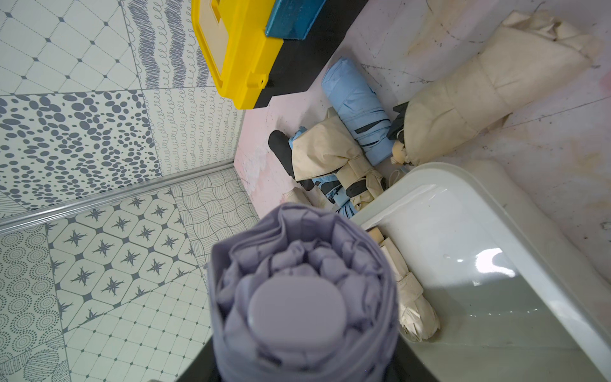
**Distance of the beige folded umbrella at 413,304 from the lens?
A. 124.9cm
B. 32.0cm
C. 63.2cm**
B. 32.0cm

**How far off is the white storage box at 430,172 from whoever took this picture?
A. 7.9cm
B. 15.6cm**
B. 15.6cm

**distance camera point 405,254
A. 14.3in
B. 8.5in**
A. 14.3in

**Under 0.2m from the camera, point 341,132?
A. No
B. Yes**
A. No

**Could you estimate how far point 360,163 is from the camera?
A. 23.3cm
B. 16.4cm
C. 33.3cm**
C. 33.3cm

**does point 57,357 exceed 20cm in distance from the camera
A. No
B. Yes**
B. Yes

